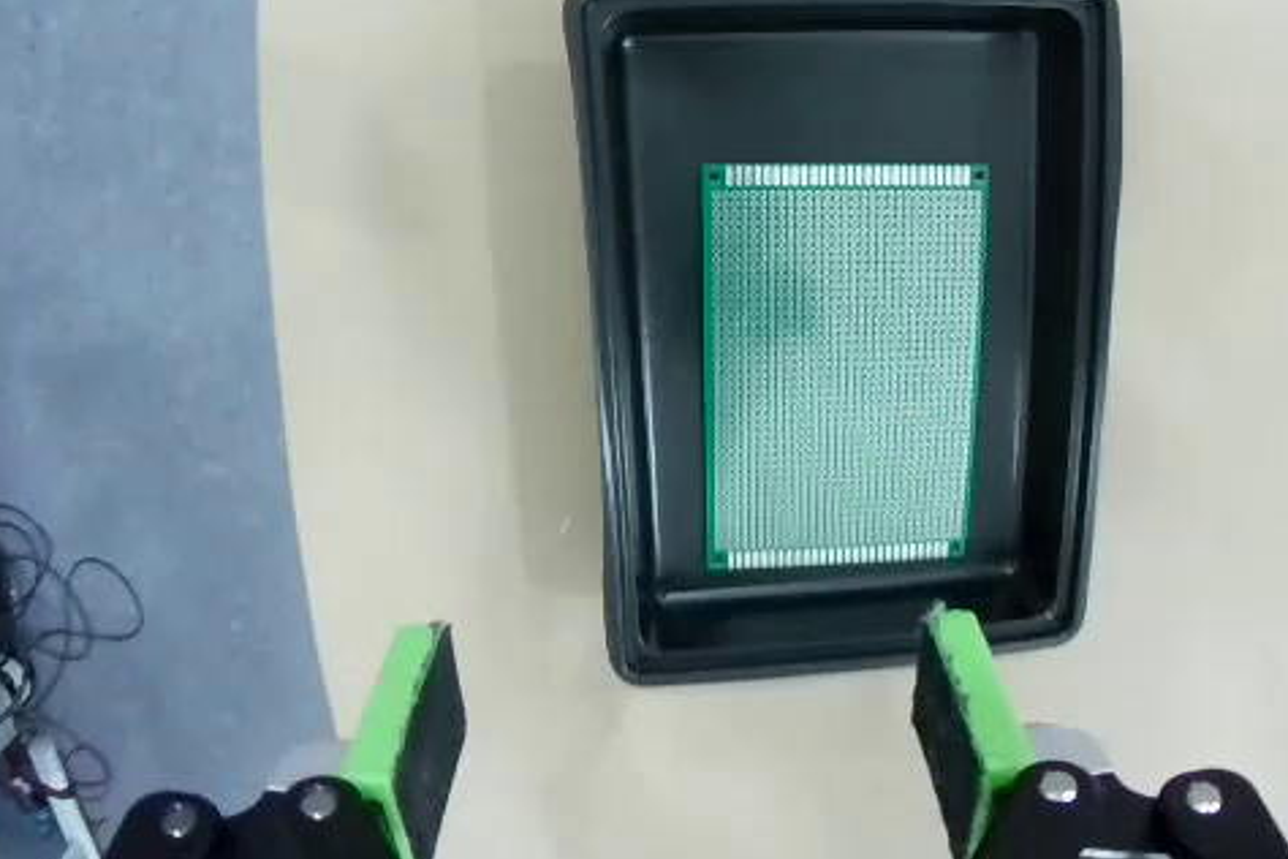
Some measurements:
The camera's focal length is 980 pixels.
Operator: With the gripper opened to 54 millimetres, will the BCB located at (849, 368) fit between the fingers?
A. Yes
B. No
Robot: B
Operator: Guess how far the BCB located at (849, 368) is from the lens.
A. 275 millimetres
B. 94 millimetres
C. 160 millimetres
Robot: A
